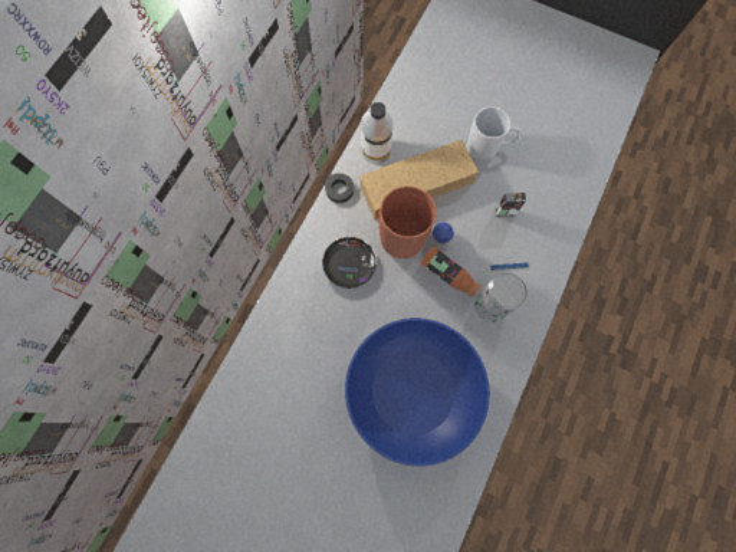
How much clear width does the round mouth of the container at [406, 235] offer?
Roughly 95 millimetres
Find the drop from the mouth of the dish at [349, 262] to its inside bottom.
Roughly 15 millimetres
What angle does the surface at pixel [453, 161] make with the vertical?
Roughly 90 deg
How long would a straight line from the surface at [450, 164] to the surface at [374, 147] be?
Roughly 157 millimetres
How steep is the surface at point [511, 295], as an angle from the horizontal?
Roughly 0 deg
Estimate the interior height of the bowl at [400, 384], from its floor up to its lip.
Roughly 69 millimetres
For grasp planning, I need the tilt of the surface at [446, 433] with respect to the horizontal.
Roughly 42 deg
